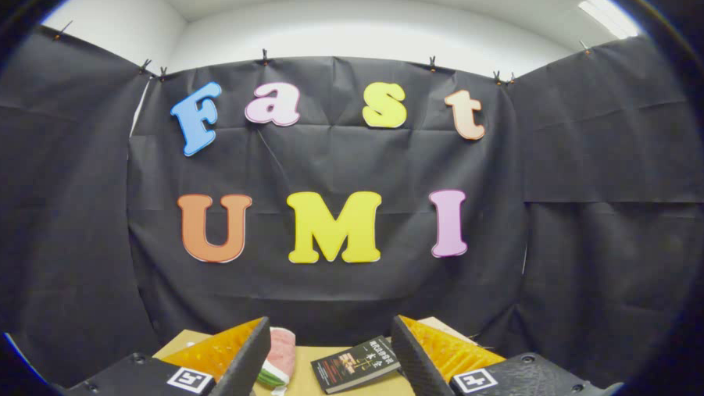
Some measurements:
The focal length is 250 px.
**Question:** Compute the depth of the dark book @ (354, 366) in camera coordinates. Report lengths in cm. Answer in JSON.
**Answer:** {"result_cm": 56.3}

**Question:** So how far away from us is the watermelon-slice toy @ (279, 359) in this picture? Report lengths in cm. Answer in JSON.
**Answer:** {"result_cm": 54.4}

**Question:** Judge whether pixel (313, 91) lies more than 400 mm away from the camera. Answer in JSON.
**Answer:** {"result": true}

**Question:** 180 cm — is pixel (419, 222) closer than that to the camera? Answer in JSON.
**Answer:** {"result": true}

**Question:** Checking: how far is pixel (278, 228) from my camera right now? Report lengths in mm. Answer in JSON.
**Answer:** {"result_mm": 936}

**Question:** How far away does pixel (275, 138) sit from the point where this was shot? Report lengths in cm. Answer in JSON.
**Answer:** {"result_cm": 98.9}

